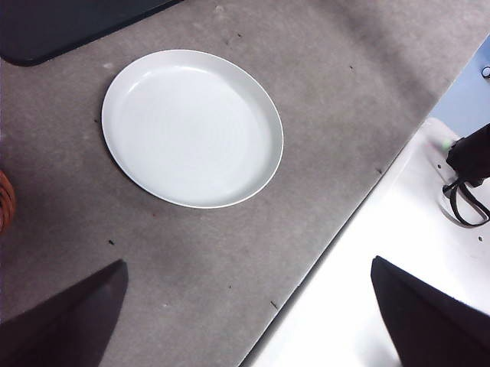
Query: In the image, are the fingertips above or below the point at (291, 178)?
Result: below
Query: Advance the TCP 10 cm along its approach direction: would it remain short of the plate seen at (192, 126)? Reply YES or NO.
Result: YES
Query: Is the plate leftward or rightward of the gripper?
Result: left
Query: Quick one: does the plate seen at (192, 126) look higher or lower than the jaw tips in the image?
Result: higher
